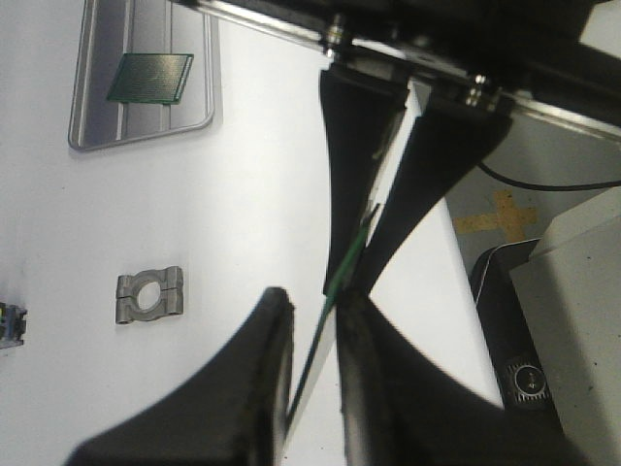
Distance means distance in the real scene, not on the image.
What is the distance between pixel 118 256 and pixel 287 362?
346 millimetres

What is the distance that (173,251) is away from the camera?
401mm

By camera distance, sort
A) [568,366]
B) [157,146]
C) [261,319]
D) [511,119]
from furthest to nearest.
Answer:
1. [568,366]
2. [157,146]
3. [511,119]
4. [261,319]

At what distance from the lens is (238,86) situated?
460mm

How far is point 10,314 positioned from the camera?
0.379 meters

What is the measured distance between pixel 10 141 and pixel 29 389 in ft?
0.808

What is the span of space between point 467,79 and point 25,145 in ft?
1.541

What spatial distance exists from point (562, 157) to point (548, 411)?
61.8 centimetres

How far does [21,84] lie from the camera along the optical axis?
19.92 inches

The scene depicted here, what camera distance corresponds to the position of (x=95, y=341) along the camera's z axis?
37.9 cm

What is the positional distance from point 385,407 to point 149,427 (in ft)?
0.100

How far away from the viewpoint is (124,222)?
1.376 ft

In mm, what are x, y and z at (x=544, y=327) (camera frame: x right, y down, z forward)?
(394, 193, 814)

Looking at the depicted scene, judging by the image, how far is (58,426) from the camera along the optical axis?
1.168 feet

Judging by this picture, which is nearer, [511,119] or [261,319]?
[261,319]

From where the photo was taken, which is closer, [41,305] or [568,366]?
[41,305]

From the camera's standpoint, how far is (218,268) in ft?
1.272

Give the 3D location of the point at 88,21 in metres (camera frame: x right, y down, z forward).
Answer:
(-0.241, -0.208, 0.524)

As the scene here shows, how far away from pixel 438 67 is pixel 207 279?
294 mm

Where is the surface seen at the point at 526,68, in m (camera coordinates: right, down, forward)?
(0.054, -0.037, 0.122)

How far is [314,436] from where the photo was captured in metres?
0.327

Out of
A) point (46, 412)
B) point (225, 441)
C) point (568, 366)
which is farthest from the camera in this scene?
point (568, 366)
